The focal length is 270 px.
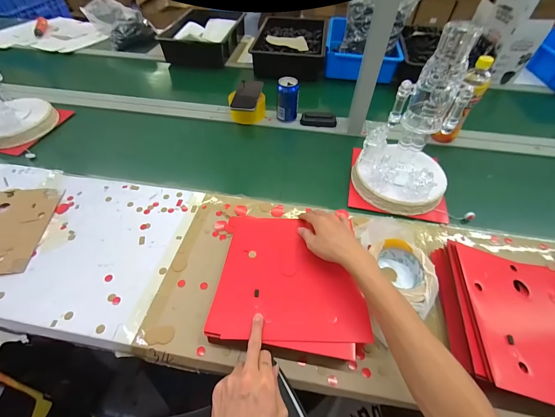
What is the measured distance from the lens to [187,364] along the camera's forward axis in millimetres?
420

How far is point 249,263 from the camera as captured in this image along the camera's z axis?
1.514 feet

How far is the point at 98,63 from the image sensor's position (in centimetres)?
124.0

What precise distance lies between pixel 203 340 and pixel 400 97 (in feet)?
1.876

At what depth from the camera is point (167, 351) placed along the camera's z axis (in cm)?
42.5

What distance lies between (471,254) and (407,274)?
120 mm

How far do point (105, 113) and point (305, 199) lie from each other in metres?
0.773

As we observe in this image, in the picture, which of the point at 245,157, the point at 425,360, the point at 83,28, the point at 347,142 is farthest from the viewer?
the point at 83,28

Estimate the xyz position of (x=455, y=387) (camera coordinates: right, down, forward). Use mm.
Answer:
(190, 191, 285)

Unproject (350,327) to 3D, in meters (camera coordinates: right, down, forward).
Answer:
(0.107, 0.175, 0.391)

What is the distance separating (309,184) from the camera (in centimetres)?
88.1

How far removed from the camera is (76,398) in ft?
2.944

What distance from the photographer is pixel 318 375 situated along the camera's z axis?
0.400 m

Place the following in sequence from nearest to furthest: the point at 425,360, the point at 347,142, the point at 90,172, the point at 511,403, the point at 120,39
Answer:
the point at 425,360 < the point at 511,403 < the point at 347,142 < the point at 90,172 < the point at 120,39

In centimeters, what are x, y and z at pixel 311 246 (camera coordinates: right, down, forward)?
(5.4, 6.1, 42.5)

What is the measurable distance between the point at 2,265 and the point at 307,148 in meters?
0.771

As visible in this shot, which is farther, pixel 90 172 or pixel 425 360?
pixel 90 172

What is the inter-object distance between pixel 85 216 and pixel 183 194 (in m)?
0.216

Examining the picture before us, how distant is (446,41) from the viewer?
0.440 meters

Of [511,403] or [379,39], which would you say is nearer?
[511,403]

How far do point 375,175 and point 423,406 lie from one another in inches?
17.02

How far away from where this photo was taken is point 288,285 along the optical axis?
17.08 inches

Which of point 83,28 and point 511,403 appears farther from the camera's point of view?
point 83,28
